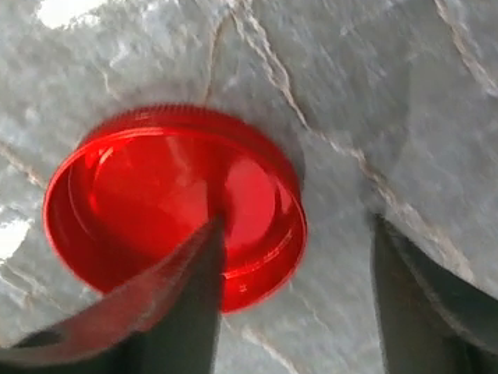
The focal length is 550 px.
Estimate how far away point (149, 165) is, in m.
0.136
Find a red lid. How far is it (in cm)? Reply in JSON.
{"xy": [158, 170], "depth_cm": 13.7}
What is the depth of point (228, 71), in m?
0.124
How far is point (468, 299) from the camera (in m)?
0.094
